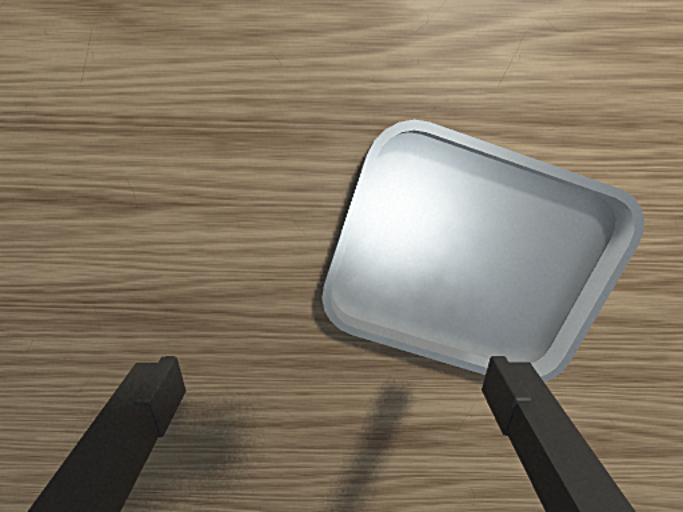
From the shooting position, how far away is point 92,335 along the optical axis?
0.587ft

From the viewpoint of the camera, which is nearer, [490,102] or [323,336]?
[490,102]

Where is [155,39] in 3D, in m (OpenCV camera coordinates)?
(-0.078, -0.091, 0.141)

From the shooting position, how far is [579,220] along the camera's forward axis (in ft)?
0.508

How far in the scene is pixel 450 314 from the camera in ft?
0.553

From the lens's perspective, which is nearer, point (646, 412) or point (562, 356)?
point (562, 356)

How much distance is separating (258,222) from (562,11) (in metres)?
0.155

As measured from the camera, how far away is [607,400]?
0.184 metres

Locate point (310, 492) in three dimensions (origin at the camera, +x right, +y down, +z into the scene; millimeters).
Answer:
(-19, 145, 205)

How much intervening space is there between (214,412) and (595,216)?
22.0cm

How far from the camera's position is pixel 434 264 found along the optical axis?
0.531ft

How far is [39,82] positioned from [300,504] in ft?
0.855

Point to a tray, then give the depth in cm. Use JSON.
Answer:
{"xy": [476, 251], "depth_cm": 16.0}

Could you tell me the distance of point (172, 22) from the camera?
13.9cm

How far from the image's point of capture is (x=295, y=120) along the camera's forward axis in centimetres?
14.8

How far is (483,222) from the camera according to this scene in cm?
15.6

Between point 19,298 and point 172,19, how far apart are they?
0.158 m

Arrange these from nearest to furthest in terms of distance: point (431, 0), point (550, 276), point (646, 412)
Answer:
point (431, 0) → point (550, 276) → point (646, 412)
